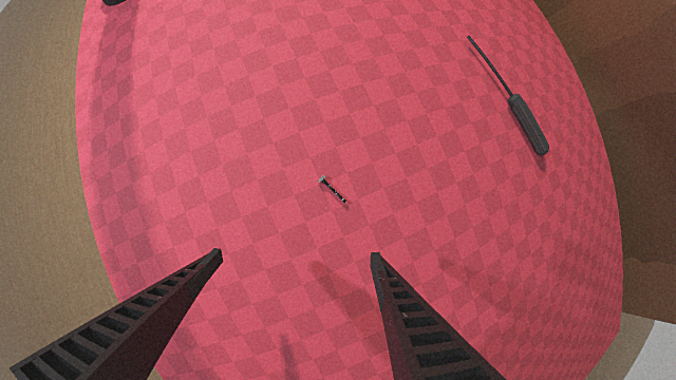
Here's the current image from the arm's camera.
In this camera frame, the fingers aim at the screwdriver once they move up.
The horizontal and vertical correction to target the point at [156, 67] is 150 millimetres to the left and 135 millimetres up.
Measured at the fingertips, my distance to the bolt is 79 millimetres.
The lateral move that lines the hand up with the screwdriver is 214 millimetres to the right.
For the tool tip to get to the point at [184, 136], move it 104 millimetres to the left, 64 millimetres up and 76 millimetres forward.
The point at [319, 79] sits 149 millimetres from the gripper's fingertips.
